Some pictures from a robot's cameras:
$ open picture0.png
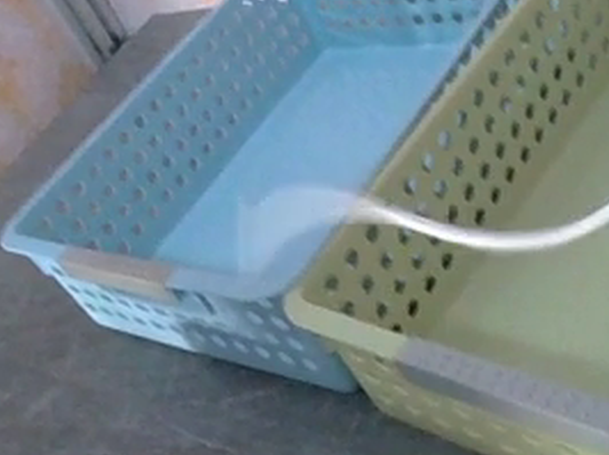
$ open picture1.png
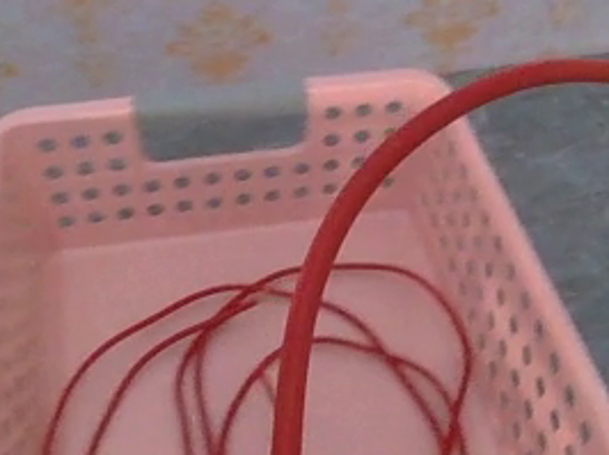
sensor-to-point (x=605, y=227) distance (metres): 0.474
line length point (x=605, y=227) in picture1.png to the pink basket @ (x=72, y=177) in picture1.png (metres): 0.274
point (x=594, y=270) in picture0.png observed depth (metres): 0.400
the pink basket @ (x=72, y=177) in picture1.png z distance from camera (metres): 0.420
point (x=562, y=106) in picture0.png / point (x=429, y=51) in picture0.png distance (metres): 0.150
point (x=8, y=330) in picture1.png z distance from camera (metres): 0.349
